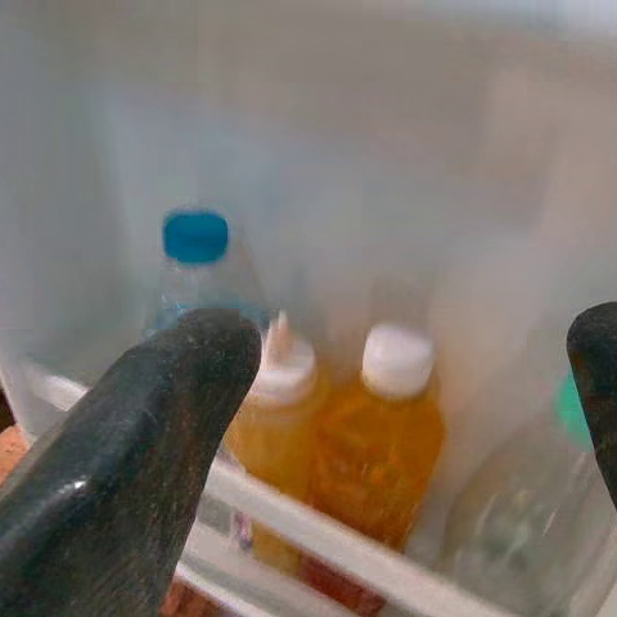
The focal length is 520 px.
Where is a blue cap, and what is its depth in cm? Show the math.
Location: (196, 234)
Edges: (163, 237), (228, 237)
Apparent size = 228 - 163 = 65 px
Physical size: about 3.0 cm
Distance from the camera = focal length * physical size / apparent size = 520 * 3.0 / 65 = 24.0 cm
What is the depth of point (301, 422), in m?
0.25
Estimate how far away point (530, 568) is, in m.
0.23
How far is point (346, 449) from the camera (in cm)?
23.6
